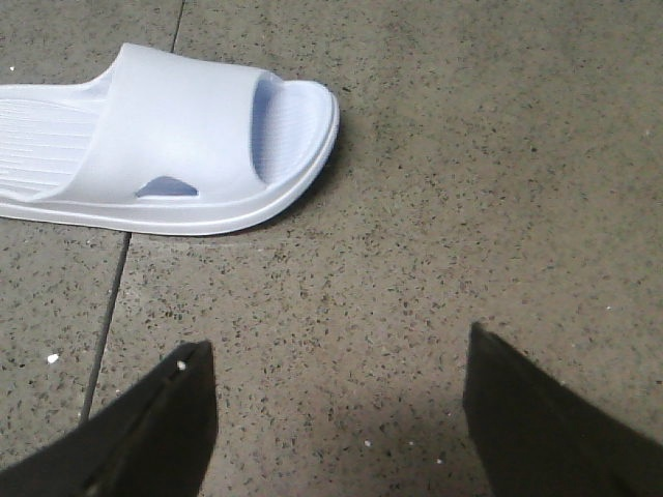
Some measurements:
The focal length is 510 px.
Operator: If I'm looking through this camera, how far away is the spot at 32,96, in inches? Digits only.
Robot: 12.1
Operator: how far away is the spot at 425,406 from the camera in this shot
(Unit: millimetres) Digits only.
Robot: 236
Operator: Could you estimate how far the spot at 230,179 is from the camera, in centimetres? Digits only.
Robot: 26.6
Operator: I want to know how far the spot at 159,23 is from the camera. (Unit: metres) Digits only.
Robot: 0.387
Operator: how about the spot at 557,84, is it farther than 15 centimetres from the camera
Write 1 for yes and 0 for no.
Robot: 1
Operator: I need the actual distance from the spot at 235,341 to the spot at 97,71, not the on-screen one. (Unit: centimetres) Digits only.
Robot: 22.8
